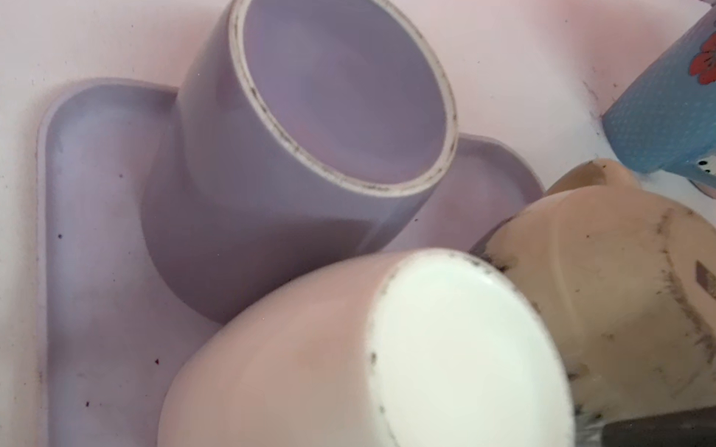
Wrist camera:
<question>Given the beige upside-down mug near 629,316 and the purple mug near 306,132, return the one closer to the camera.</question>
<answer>the purple mug</answer>
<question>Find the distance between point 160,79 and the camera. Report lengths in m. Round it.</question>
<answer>0.22m</answer>
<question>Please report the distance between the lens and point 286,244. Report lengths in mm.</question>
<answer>146mm</answer>
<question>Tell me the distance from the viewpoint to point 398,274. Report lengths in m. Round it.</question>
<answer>0.10m</answer>
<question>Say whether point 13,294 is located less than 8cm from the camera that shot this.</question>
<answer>no</answer>
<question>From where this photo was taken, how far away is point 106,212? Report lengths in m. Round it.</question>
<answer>0.18m</answer>
